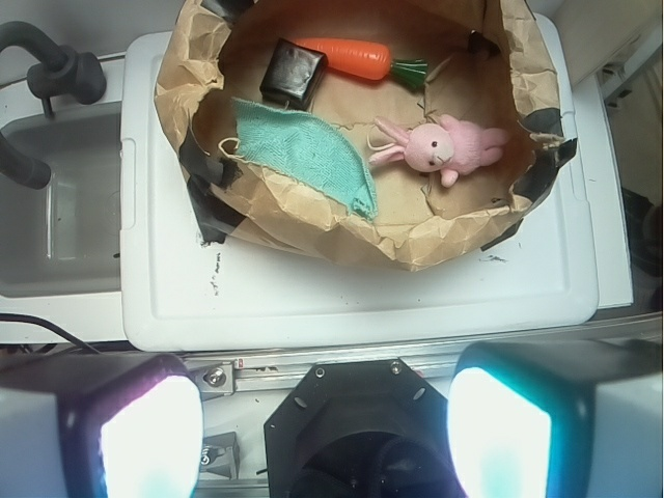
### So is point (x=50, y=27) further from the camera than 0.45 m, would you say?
No

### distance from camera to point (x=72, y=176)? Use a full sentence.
The scene depth at point (x=72, y=176) is 0.302 m.

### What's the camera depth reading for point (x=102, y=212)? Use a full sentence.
The depth of point (x=102, y=212) is 0.298 m.

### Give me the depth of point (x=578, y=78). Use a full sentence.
By my estimate, point (x=578, y=78) is 0.276 m from the camera.

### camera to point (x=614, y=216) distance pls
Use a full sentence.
The distance from the camera to point (x=614, y=216) comes out to 0.277 m.

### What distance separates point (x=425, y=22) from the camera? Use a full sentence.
From where the picture was taken, point (x=425, y=22) is about 0.282 m away.

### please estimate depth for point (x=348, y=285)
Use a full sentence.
Along the camera's viewing axis, point (x=348, y=285) is 0.276 m out.

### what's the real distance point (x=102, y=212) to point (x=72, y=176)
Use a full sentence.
Going straight from point (x=102, y=212) to point (x=72, y=176) covers 0.048 m.

